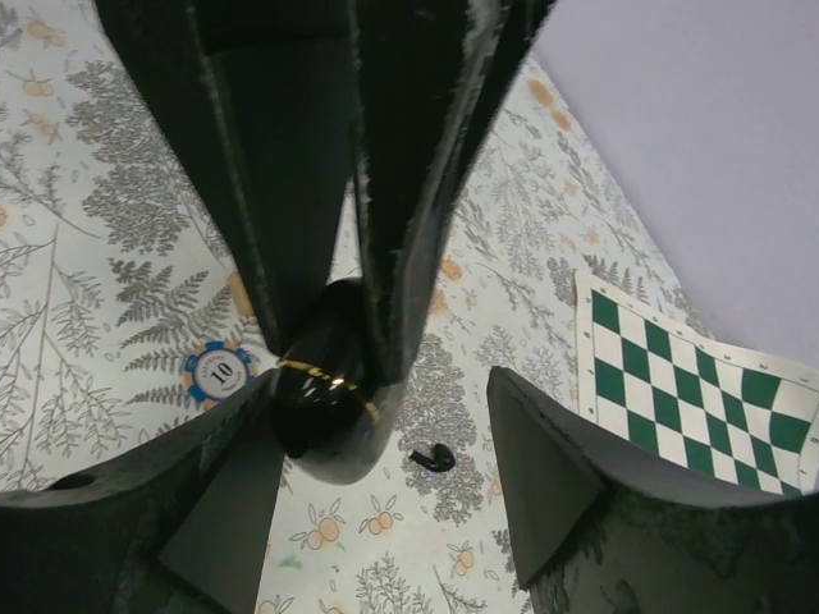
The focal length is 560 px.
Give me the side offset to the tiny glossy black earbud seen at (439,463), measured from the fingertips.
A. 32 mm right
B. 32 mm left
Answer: A.
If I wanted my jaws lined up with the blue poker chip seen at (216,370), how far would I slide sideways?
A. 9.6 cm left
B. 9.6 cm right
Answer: A.
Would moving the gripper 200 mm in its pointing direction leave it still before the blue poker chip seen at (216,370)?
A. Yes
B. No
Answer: B.
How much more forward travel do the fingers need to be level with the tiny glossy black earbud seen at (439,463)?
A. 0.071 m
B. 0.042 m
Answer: A.
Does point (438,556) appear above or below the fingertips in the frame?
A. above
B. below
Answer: B.
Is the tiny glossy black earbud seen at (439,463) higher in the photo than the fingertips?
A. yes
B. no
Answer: B.
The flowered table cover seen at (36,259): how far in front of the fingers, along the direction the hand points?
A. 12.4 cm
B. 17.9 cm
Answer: A.
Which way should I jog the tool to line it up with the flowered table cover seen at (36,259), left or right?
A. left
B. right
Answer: A.
